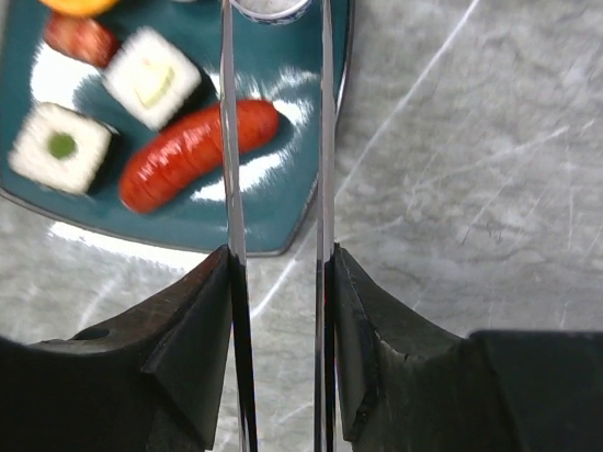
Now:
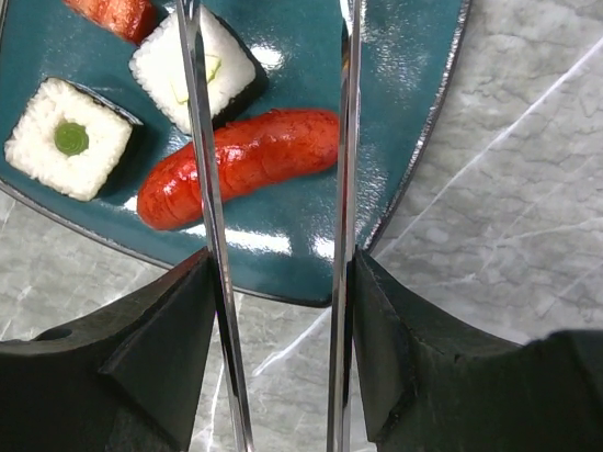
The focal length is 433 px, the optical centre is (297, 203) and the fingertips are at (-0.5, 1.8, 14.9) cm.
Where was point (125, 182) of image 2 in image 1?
[110, 177]
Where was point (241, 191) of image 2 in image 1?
[201, 168]
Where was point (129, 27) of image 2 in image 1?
[100, 56]
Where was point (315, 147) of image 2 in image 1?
[253, 125]
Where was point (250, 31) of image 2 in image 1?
[191, 47]
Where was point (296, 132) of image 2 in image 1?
[237, 116]
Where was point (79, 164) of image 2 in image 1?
[70, 164]
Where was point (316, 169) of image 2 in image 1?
[258, 142]
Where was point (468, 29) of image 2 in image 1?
[360, 26]
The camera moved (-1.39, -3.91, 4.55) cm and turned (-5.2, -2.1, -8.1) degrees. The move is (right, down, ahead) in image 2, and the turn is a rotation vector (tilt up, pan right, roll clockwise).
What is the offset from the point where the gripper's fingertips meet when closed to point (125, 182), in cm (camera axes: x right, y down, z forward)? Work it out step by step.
Same point in image 1: (110, 177)
Lens distortion: small
Without the rotation = (110, 177) rotated by (5.2, 2.1, 8.1) degrees = (135, 113)
Disparity in y = 113 - 182 = -69 px
Pixels from centre = 113 - 203 = -90 px
Depth = (focal length × move down - pixels from centre × move ahead) / disparity = (433 × (-3.91) - (-90) × 4.55) / (-69) = (-1693.03 - (-409.5)) / (-69) = -1283.53 / (-69) = 18.6 cm
Right of the camera = (x - centre x) × depth / focal length = (125 - 297) × 18.6 / 433 = -7.4 cm
Down from the camera = (y - centre y) × depth / focal length = (182 - 203) × 18.6 / 433 = -0.9 cm
Offset = (right, down, depth) - fingertips = (-7.4, -0.9, 18.6) - (-0.5, 1.8, 14.9) = (-6.9, -2.7, 3.7) cm
Between the fingers? no
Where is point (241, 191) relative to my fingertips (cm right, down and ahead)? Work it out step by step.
Same point in image 1: (201, 168)
Lens distortion: small
Without the rotation = (201, 168) rotated by (5.2, 2.1, 8.1) degrees = (225, 116)
Disparity in y = 116 - 191 = -75 px
Pixels from centre = 116 - 203 = -87 px
Depth = (focal length × move down - pixels from centre × move ahead) / disparity = (433 × (-3.91) - (-87) × 4.55) / (-75) = (-1693.03 - (-395.85)) / (-75) = -1297.18 / (-75) = 17.3 cm
Right of the camera = (x - centre x) × depth / focal length = (241 - 297) × 17.3 / 433 = -2.2 cm
Down from the camera = (y - centre y) × depth / focal length = (191 - 203) × 17.3 / 433 = -0.5 cm
Offset = (right, down, depth) - fingertips = (-2.2, -0.5, 17.3) - (-0.5, 1.8, 14.9) = (-1.7, -2.3, 2.4) cm
Between the fingers? no
